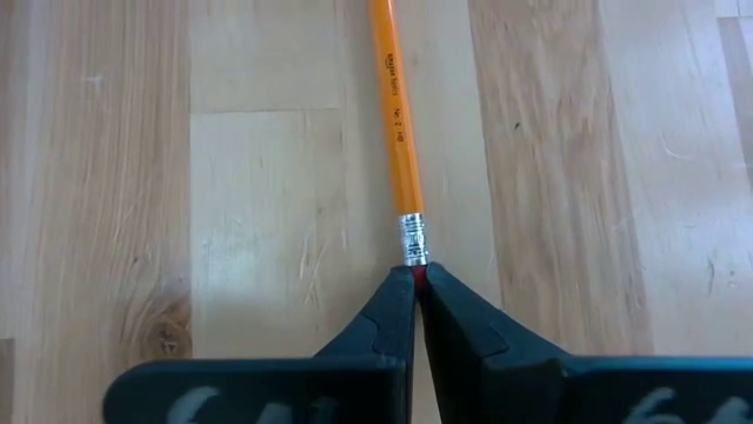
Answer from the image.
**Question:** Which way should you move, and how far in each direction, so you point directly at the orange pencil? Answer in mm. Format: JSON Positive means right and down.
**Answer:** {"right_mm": -6, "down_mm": -48}

